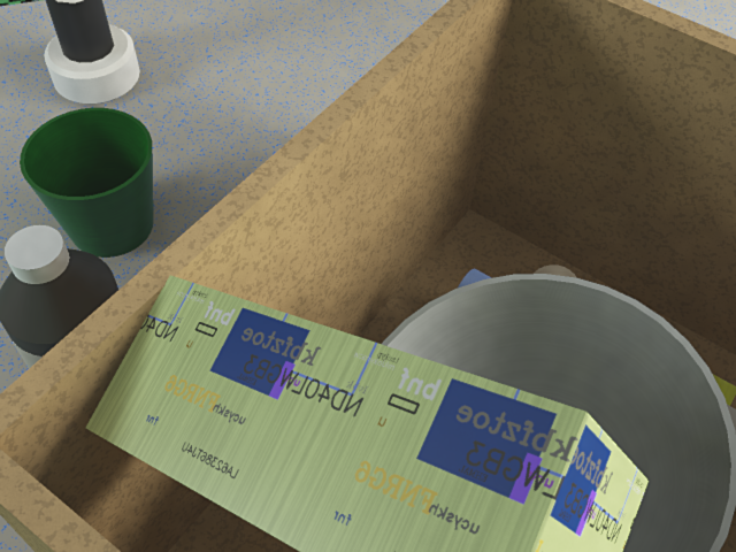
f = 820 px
**distance camera the box seen at (358, 437)**
25.2 cm.

**Compute the depth of the surface at (398, 458) in camera coordinates.**
24.2 cm.

**How far does the camera sit from the cup seen at (91, 168)?**
62.2 cm.

**Estimate depth: the surface at (70, 63).**
68.7 cm.

